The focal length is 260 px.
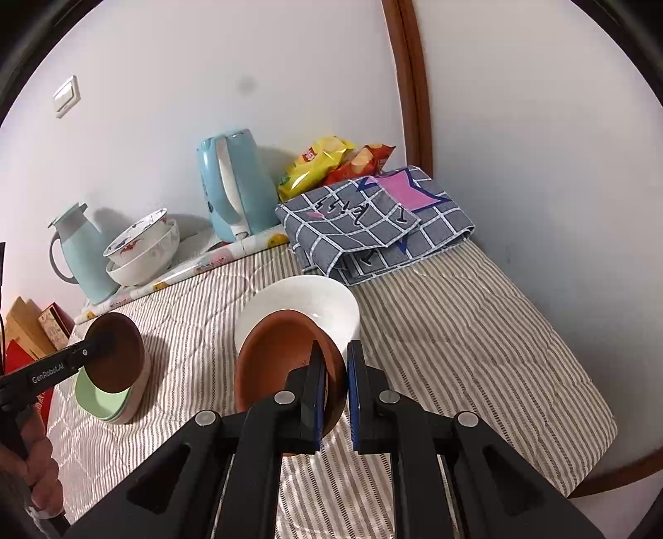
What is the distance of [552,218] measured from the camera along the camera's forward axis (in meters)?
0.285

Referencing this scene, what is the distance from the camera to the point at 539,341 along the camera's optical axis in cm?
22.2

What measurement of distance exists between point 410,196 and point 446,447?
38.5cm

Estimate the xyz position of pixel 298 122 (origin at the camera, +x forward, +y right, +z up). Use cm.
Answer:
(48.5, -8.6, 35.6)

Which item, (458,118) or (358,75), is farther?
(358,75)

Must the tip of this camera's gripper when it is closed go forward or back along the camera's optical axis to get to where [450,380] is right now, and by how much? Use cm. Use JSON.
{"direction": "forward", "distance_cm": 9.1}

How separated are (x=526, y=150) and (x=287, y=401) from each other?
1.494 feet

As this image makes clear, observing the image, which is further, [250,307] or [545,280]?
[545,280]

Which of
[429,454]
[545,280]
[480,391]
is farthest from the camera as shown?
[545,280]

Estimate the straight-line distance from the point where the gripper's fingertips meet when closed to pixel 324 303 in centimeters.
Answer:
14.1

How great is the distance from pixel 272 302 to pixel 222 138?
284mm

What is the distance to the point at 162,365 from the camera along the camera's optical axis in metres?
0.283

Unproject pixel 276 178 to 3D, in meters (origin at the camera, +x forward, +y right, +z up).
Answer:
(0.498, -0.127, 0.220)

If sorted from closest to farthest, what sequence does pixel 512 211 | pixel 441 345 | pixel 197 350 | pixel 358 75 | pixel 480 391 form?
1. pixel 480 391
2. pixel 441 345
3. pixel 197 350
4. pixel 512 211
5. pixel 358 75

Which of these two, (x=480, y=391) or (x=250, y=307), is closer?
(x=480, y=391)

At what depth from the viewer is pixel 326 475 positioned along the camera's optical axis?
17.4 centimetres

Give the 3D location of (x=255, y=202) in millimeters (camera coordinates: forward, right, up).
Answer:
(425, -146, 144)

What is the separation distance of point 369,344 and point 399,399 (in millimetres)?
196

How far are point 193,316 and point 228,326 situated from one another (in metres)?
0.077

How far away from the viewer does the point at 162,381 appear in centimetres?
26.4

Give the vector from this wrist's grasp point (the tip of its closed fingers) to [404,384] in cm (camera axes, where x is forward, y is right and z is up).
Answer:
(9.9, 6.4, -6.3)

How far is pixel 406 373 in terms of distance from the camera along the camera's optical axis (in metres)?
0.237

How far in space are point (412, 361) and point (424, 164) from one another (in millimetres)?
534

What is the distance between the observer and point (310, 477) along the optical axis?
174 millimetres

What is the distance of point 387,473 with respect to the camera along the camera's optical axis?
16.9cm

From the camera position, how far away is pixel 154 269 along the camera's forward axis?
1.319 ft

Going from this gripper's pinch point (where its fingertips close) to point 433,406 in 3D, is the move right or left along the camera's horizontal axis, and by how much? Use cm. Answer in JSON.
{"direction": "right", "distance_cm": 8.8}
